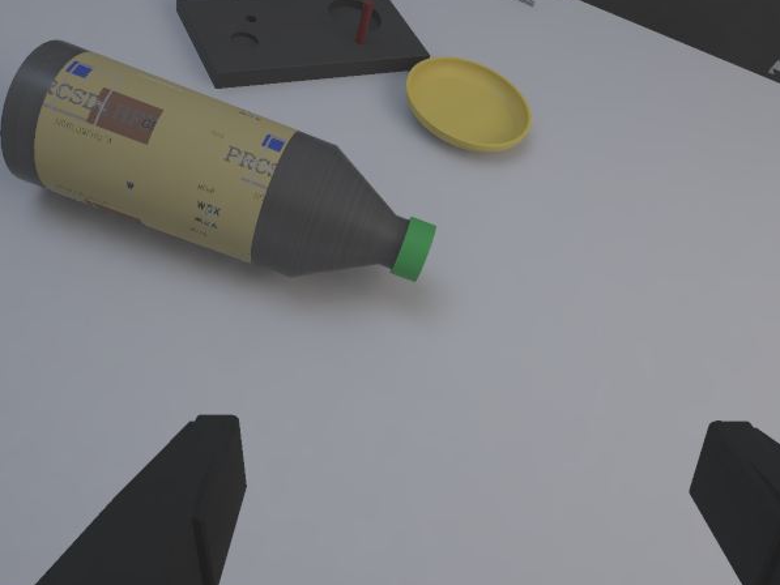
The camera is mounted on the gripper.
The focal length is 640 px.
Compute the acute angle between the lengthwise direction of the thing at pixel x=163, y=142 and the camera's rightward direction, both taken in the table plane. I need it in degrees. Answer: ~14°
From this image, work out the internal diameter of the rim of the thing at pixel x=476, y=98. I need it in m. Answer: ~0.09 m
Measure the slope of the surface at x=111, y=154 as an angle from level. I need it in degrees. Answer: ~54°
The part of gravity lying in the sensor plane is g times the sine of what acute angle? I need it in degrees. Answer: ~38°
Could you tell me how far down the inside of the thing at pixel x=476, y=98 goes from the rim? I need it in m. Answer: ~0.01 m
